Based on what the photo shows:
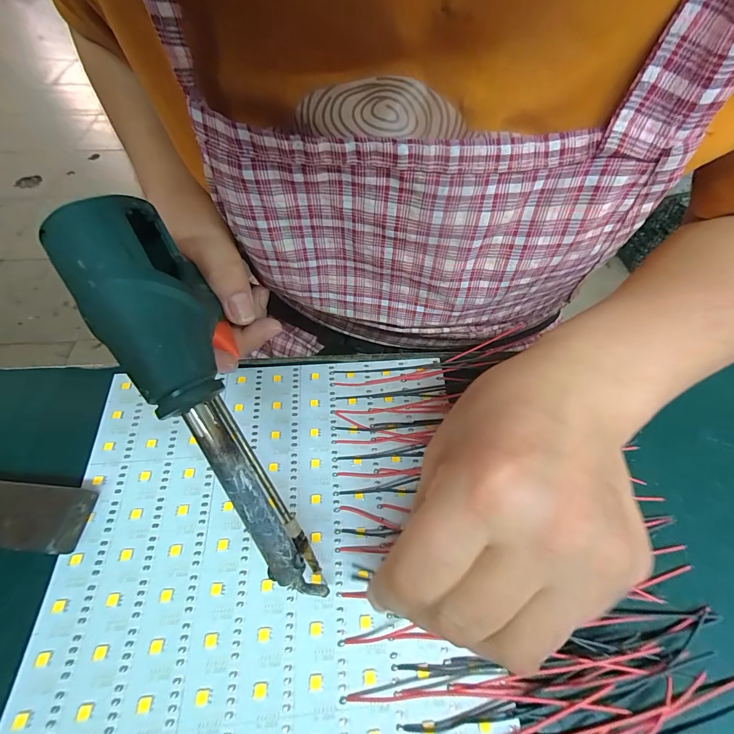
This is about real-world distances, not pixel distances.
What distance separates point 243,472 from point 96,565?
0.348 feet

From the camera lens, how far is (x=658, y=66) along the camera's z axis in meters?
0.12

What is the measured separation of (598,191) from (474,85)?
0.07 metres

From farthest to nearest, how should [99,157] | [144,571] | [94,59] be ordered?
[99,157], [94,59], [144,571]

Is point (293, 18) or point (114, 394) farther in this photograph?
point (114, 394)

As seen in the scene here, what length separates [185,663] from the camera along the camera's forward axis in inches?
6.13

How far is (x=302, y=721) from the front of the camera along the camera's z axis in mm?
147

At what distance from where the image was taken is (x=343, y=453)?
20.9 cm

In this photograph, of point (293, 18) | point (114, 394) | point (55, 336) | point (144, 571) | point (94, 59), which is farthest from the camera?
point (55, 336)

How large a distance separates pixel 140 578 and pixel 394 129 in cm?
24.4

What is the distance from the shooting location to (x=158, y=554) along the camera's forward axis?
178mm

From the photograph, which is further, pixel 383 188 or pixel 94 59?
pixel 94 59

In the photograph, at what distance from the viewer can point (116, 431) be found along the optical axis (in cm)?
20.8

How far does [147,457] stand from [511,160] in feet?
0.79

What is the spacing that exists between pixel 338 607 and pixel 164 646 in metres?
0.08

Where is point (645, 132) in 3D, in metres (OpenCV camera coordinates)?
(0.108, -0.090, 0.135)

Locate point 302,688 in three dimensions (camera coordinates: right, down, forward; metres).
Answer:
(-0.028, 0.140, 0.152)

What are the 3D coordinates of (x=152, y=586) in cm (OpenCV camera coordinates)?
(-10.4, 10.6, 17.0)

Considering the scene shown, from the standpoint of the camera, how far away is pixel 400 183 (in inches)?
6.25

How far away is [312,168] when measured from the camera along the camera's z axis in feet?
0.51

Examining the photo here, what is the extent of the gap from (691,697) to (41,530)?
1.003 ft

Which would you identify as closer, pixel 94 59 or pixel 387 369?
pixel 387 369

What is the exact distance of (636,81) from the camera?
0.13 metres
